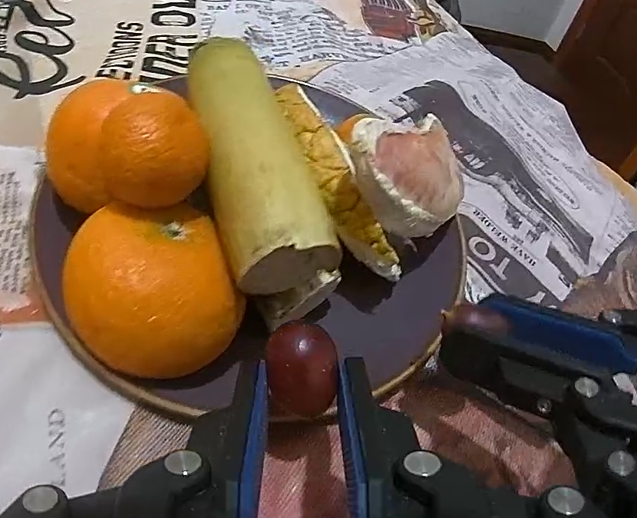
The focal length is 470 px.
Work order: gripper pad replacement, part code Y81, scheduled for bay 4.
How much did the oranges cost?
The photo can't show what they cost.
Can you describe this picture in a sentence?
A gripper with blue-lined jaws holds a small dark red fruit in front of a dark plate of oranges, peeled citrus and a pale yellow-green cylindrical piece, on a newspaper-print covering.
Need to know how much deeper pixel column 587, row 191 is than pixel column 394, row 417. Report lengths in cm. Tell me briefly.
Estimated 23.4 cm.
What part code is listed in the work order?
Y81
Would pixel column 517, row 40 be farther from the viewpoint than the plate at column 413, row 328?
Yep
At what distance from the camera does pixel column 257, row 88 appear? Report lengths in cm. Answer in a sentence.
It's roughly 16.2 cm from the lens.
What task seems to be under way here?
Picking up or placing small fruit
